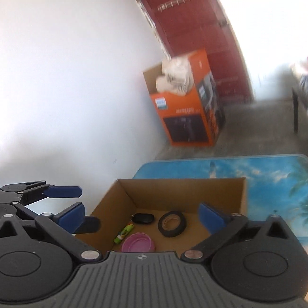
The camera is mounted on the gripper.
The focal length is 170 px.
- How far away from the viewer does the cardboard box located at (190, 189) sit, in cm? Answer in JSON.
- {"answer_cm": 34.2}
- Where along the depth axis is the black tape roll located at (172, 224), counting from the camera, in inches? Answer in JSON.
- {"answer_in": 14.9}
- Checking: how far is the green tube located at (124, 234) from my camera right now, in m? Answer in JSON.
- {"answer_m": 0.400}
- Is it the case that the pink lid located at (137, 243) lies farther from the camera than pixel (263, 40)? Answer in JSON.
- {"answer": false}
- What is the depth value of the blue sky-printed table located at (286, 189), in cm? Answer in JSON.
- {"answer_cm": 31.7}
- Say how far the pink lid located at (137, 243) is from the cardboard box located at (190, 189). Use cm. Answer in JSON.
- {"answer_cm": 17.4}
